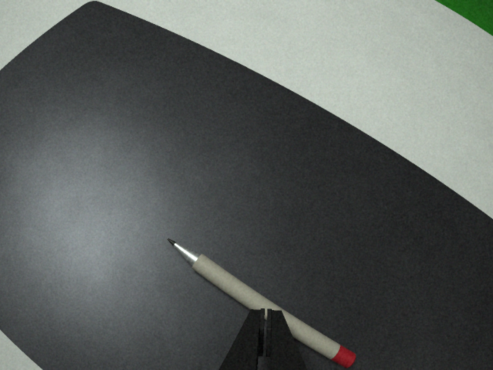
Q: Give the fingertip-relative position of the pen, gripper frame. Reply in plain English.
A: 0.3cm to the left, 0.1cm up and 2.0cm forward, relative to the hand.
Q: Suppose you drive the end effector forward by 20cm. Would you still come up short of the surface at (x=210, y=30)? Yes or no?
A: no
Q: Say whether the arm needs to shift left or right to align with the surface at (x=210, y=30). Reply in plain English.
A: Should be left.
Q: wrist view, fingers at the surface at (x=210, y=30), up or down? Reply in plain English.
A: Up.
